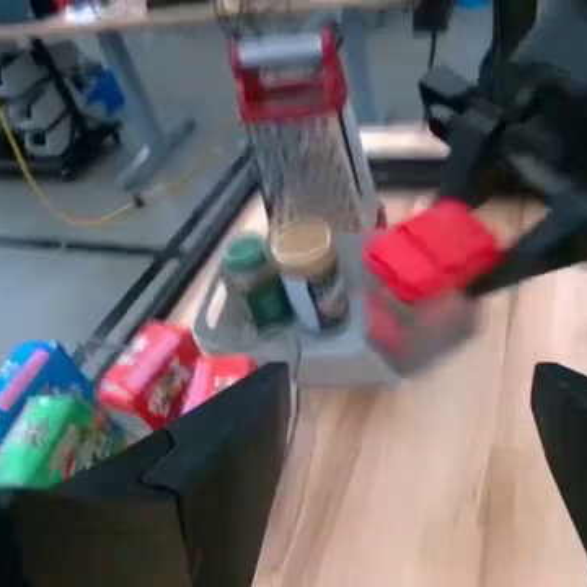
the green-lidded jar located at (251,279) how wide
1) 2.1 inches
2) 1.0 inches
1
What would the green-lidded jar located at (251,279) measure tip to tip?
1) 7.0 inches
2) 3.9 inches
2
